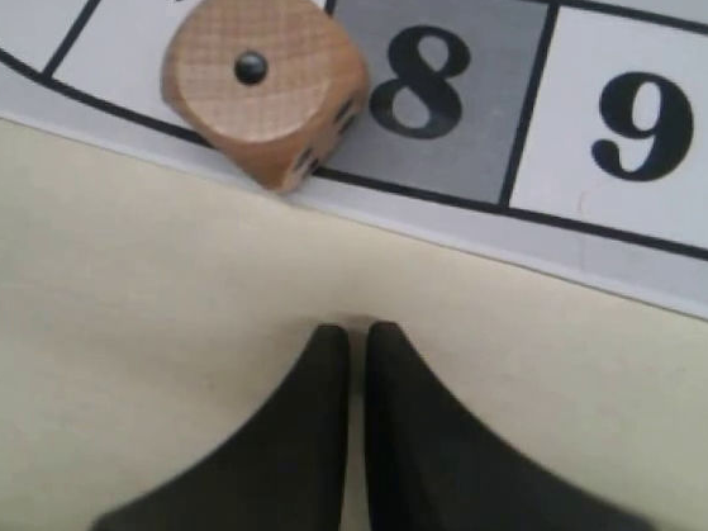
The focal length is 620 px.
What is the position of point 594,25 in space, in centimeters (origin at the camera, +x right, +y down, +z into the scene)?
(5.0, -5.0, 12.9)

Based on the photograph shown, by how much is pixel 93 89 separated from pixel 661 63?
4.66 inches

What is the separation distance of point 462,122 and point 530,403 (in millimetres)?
58

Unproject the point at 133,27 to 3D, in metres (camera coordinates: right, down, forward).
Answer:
(-0.047, -0.051, 0.130)

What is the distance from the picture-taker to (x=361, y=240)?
128mm

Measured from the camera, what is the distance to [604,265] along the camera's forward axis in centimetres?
12.7

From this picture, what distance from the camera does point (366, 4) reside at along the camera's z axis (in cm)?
12.9

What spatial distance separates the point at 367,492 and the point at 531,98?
0.274 feet

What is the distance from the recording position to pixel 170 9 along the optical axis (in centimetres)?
13.0

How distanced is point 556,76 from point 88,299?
0.351ft

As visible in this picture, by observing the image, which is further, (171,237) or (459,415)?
(171,237)

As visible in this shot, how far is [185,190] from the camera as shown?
12.9cm

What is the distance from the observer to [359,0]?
0.129 metres

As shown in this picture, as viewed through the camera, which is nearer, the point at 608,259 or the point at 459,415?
the point at 459,415

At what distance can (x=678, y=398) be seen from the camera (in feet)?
0.417

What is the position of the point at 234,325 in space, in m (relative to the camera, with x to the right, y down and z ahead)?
(-0.024, 0.012, 0.128)

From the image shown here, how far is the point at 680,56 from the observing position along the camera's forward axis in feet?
0.421

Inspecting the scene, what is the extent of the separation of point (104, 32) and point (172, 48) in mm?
39

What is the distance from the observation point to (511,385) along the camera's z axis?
5.02 inches

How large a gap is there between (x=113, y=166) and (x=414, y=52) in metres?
0.068
